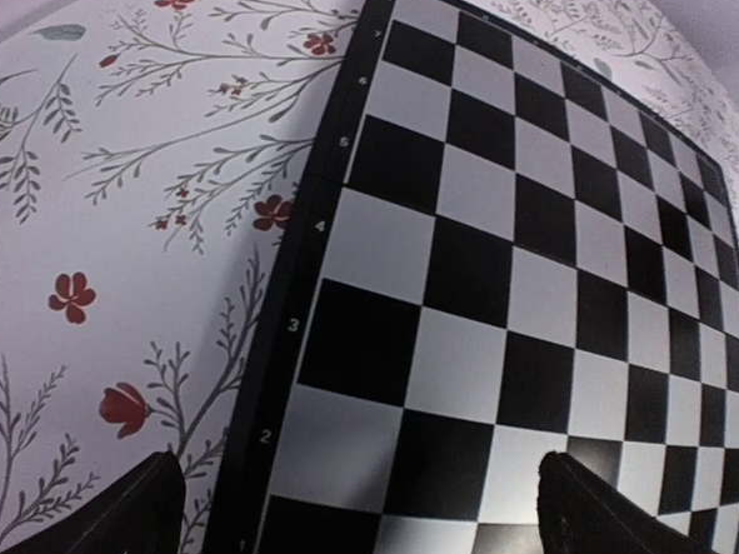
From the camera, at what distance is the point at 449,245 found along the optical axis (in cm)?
14.0

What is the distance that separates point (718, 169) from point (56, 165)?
0.390 m

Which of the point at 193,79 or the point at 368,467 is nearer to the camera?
the point at 368,467

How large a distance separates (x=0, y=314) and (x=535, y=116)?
22.7 centimetres

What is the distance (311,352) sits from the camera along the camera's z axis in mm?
116

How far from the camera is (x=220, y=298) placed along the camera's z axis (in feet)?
0.423

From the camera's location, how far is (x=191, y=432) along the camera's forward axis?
11.4 centimetres

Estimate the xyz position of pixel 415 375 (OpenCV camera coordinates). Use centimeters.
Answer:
(1.4, 2.9, 12.3)

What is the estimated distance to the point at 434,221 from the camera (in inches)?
5.54

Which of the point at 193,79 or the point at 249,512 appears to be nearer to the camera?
the point at 249,512

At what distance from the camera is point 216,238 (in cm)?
13.4

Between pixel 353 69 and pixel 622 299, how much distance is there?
0.144 m

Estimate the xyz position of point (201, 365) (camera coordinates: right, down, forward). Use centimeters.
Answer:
(-5.1, 2.7, 12.1)

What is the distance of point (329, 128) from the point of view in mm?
140

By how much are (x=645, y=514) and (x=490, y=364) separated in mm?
74

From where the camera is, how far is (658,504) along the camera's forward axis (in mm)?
136

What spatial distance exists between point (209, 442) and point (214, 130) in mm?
109

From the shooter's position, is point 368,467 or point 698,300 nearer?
point 368,467

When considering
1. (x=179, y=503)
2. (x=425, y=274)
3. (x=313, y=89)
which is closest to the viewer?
(x=179, y=503)

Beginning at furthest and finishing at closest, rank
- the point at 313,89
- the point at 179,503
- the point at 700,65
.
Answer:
the point at 700,65 > the point at 313,89 > the point at 179,503

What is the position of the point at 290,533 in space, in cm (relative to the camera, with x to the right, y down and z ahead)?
(-2.1, 6.9, 9.9)

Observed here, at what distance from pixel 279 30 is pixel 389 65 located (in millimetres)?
57

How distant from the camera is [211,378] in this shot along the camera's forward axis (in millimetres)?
121
